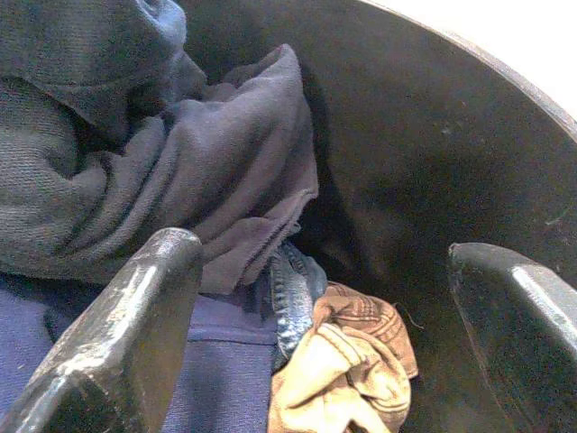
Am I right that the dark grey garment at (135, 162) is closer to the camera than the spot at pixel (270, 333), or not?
yes
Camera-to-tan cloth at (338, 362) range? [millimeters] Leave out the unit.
171
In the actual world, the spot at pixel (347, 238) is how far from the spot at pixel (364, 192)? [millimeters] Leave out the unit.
42
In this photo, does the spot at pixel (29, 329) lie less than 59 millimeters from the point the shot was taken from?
no
